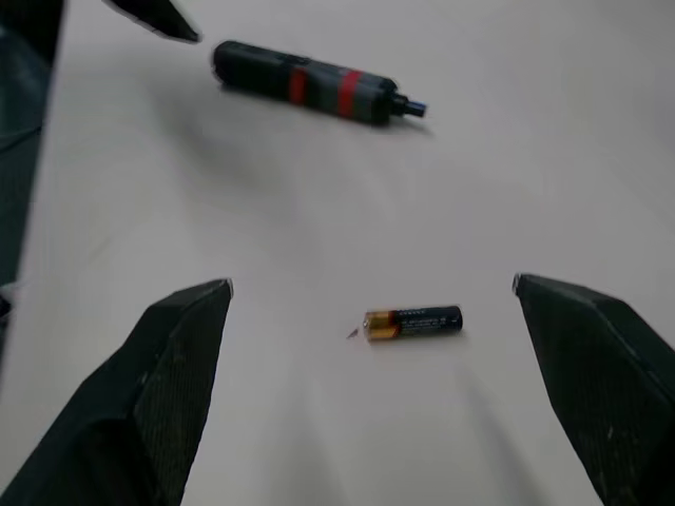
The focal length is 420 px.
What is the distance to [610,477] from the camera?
0.220ft

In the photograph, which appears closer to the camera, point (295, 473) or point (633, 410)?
point (633, 410)

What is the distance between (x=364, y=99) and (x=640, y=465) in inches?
10.96

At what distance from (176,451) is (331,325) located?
0.487 ft

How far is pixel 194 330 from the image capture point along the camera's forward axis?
0.252 ft

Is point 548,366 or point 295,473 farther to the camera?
point 295,473

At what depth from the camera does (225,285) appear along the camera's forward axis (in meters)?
0.100

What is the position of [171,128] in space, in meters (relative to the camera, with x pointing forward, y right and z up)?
(0.307, -0.120, 0.093)

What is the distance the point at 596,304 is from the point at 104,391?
82mm

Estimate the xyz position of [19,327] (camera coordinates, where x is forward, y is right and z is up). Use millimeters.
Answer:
(210, -160, -37)

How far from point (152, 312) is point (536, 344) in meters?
0.081

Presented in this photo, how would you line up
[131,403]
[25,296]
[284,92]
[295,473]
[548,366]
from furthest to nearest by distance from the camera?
[284,92] > [25,296] > [295,473] > [548,366] > [131,403]

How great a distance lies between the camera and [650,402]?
6.0 centimetres

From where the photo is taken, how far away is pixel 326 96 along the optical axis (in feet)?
1.008

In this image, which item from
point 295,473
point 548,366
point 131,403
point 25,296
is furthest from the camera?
point 25,296

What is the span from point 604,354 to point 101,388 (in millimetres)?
79

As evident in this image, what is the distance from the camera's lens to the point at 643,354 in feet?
0.208

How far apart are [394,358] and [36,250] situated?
0.212 meters

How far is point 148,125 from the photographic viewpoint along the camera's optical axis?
30.9 centimetres

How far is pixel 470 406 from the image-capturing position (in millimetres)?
179

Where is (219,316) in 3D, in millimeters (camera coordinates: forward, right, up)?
(94, -26, -14)

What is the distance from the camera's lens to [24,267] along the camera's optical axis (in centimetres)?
23.3

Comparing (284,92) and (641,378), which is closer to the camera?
(641,378)
